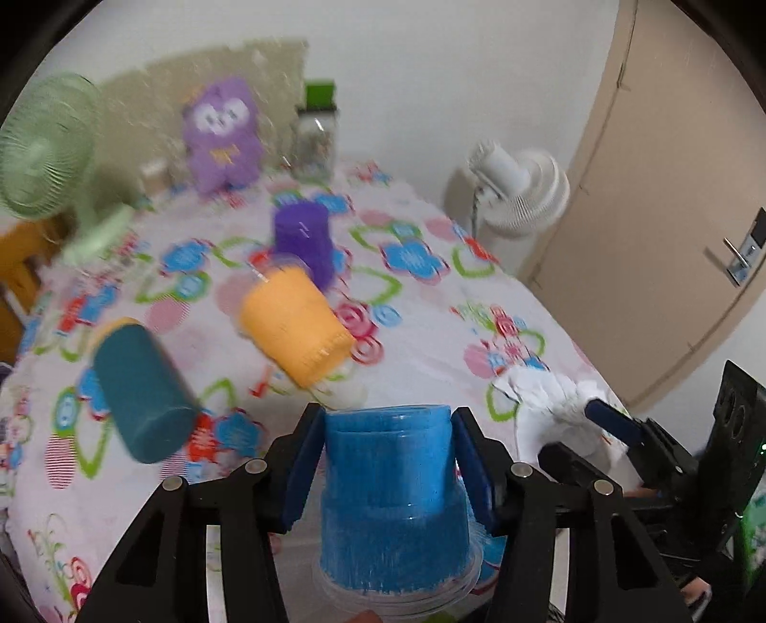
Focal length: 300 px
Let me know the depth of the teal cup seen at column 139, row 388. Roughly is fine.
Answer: 6 inches
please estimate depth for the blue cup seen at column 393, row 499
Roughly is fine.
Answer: 3 inches
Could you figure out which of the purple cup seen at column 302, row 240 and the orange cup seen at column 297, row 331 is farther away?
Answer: the purple cup
